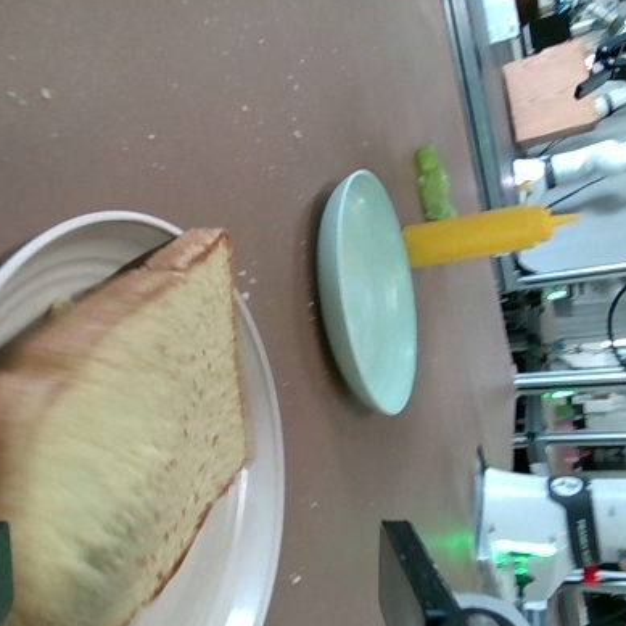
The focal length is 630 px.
Operator: To center the slice on the gripper's axis, what sideways and vertical motion is required? (in cm)
Robot: 3.4 left / 1.5 up
Operator: In gripper-forward terms, how far away is the slice from the tips? (in cm) Just the number.
Robot: 3.6
